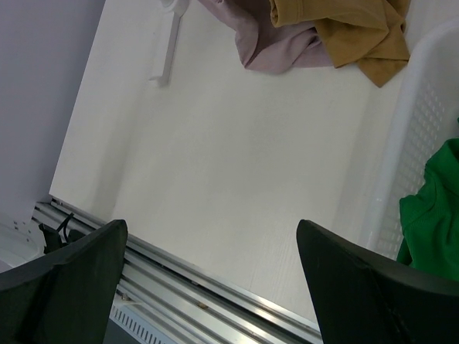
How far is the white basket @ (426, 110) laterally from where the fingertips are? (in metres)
0.204 metres right, roughly.

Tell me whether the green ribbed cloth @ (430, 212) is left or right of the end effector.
The answer is right.

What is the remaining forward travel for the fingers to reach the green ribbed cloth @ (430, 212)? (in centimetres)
7.2 centimetres.

